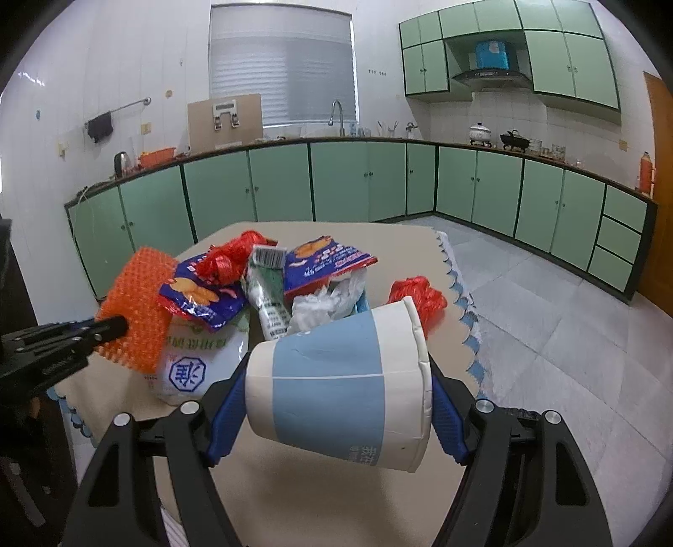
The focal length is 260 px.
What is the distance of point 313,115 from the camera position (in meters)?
1.959

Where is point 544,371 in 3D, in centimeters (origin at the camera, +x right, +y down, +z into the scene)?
(80.9, 33.1, 72.2)

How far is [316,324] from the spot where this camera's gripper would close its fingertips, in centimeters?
6.3

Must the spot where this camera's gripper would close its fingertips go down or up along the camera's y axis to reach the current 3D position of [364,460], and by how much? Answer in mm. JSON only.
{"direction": "down", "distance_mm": 38}

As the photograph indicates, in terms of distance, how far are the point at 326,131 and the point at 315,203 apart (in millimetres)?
641

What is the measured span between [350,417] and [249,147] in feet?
5.625

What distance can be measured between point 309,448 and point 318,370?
3.8 cm

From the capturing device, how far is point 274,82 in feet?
5.449

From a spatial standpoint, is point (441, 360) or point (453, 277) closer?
point (441, 360)

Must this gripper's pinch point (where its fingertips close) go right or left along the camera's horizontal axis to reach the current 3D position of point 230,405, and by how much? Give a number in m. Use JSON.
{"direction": "left", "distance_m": 0.041}

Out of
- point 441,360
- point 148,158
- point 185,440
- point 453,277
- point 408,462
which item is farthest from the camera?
point 148,158

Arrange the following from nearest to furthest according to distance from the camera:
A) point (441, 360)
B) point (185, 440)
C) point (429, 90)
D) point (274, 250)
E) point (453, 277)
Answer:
point (185, 440), point (441, 360), point (274, 250), point (453, 277), point (429, 90)

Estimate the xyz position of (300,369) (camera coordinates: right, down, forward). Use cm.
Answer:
(-1.4, 3.4, 10.1)

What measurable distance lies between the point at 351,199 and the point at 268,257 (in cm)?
182.1

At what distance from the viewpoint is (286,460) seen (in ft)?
0.496

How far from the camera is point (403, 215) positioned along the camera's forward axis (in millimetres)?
2286

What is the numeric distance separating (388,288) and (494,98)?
2856 millimetres

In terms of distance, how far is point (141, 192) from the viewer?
1.160 m

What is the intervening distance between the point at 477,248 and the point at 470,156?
2.945ft

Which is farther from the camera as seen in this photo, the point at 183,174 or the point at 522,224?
the point at 522,224

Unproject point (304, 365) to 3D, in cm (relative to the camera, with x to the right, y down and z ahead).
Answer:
(-1.3, 3.2, 10.2)

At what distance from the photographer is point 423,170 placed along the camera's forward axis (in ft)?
7.168

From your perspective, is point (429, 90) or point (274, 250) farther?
point (429, 90)

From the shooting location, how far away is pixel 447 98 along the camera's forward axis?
2104 millimetres

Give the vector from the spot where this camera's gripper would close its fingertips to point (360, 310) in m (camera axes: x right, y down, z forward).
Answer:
(0.021, -0.015, 0.101)

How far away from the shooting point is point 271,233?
1.879 feet

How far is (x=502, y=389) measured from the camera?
0.705 meters
